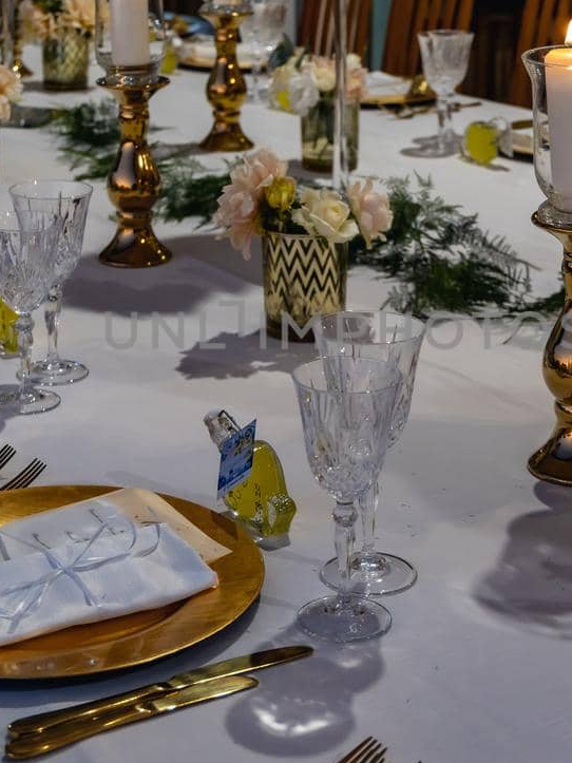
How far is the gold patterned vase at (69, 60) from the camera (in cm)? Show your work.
Endpoints: (66, 30), (66, 91)
True size ≈ 12.2 cm
Size in pixels = 91 - 30 = 61 px
Focal length ≈ 1600 px
Depth = focal length · true size / size in pixels = 1600 · 12.2 / 61 = 320.0 cm
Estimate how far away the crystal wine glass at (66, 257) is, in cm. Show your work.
Endpoints: (51, 181), (51, 385)
True size ≈ 19.9 cm
Size in pixels = 385 - 181 = 204 px
Depth = focal length · true size / size in pixels = 1600 · 19.9 / 204 = 156.1 cm
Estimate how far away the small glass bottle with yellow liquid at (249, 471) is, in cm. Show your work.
Endpoints: (223, 410), (272, 550)
True size ≈ 11.5 cm
Size in pixels = √((272 - 223)² + (550 - 410)²) = 148 px
Depth = focal length · true size / size in pixels = 1600 · 11.5 / 148 = 124.3 cm
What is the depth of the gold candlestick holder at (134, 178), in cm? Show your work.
Endpoints: (131, 66), (135, 269)
True size ≈ 25.8 cm
Size in pixels = √((135 - 131)² + (269 - 66)²) = 203 px
Depth = focal length · true size / size in pixels = 1600 · 25.8 / 203 = 203.3 cm
